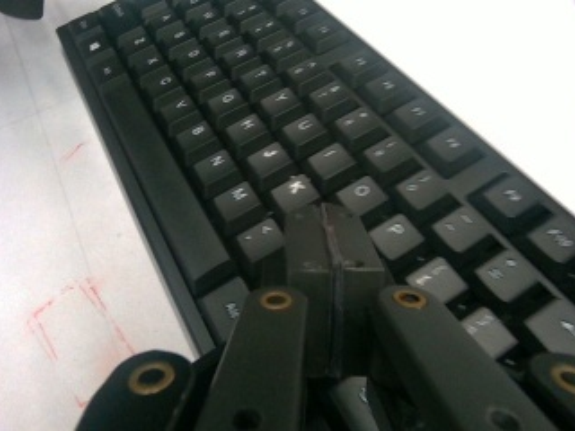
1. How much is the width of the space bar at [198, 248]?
Roughly 16mm.
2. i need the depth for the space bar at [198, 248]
Somewhere near 136mm.
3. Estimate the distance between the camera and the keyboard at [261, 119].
Close to 168mm.
